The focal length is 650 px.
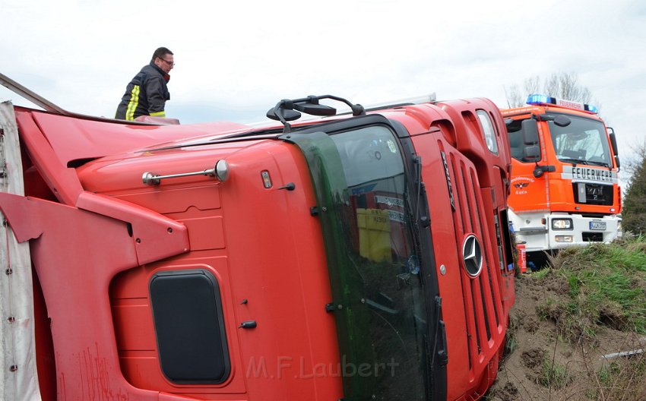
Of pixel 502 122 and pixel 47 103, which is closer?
pixel 47 103

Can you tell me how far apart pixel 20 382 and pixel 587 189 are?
7.78 m

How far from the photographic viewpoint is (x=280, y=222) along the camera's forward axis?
2.48m

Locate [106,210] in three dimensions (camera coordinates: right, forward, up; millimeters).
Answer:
(-894, 2707, -42)

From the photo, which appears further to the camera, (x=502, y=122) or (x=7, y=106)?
(x=502, y=122)

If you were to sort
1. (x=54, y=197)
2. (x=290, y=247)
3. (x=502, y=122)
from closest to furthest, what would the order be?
(x=290, y=247) → (x=54, y=197) → (x=502, y=122)

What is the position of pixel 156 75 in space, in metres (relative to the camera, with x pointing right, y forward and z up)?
(-1.31, 5.15, 0.98)

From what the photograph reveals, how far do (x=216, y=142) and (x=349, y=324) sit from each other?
1053 millimetres

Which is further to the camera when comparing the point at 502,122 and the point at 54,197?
the point at 502,122

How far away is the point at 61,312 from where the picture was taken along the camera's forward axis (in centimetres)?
281

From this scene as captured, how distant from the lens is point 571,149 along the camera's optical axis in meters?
8.77

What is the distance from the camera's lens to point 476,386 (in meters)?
3.23

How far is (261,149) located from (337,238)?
461 mm

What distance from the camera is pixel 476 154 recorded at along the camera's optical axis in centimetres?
367

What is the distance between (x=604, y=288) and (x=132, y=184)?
10.5ft

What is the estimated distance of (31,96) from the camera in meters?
3.14

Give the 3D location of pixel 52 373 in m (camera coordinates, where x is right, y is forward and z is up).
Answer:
(-1.21, 2.92, -0.77)

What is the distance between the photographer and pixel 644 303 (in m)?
4.35

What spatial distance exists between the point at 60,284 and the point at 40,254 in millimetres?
159

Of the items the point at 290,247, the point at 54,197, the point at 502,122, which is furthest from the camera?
the point at 502,122

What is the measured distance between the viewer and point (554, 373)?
358 cm

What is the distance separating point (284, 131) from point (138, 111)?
266 centimetres

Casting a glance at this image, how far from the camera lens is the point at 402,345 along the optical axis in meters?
2.66
